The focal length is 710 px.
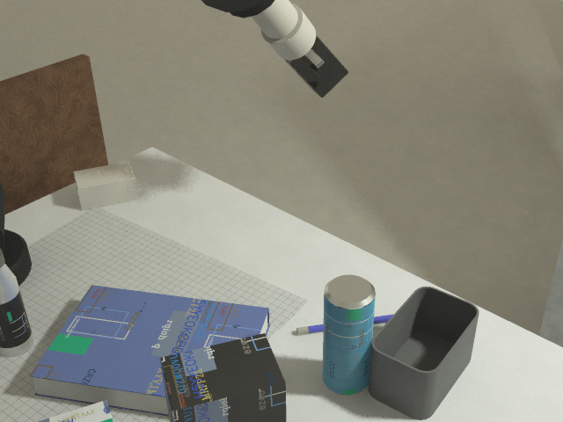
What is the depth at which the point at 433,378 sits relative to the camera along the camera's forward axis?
724mm

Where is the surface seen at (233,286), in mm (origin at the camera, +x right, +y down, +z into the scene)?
(-63, 99, 947)

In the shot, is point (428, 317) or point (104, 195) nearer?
point (428, 317)

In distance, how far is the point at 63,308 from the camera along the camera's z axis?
3.013ft

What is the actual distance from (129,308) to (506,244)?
1.898 meters

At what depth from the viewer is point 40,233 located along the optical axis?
105.9 cm

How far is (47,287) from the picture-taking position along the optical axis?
953mm

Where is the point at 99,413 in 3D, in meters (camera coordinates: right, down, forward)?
(-0.186, 0.208, 0.741)

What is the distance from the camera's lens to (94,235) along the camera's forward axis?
3.446ft

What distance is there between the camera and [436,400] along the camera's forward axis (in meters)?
0.756

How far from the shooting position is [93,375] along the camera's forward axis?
0.779 m

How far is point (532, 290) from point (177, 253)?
1.611 m

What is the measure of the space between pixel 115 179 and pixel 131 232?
0.100m

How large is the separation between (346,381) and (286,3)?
0.439 m

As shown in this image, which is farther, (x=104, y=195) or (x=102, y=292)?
(x=104, y=195)

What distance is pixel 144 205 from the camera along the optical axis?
111.7 cm
